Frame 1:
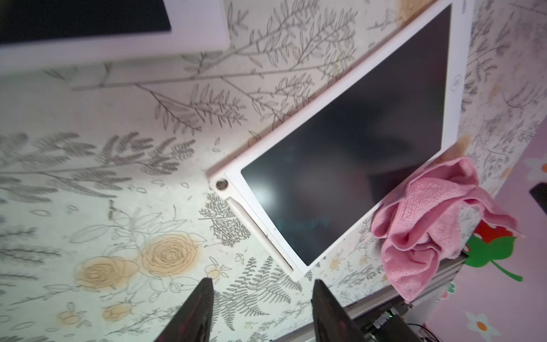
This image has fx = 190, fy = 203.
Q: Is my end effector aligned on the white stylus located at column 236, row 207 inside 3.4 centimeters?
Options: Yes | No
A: Yes
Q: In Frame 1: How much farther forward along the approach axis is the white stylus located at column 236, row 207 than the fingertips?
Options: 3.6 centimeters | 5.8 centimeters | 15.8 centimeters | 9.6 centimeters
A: 5.8 centimeters
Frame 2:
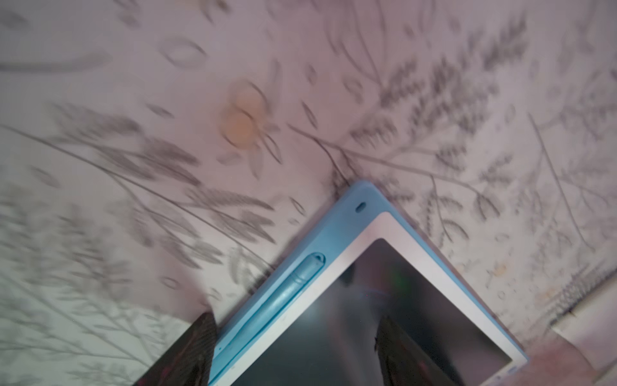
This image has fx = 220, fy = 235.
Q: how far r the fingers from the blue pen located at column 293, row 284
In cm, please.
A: 1.8 centimeters
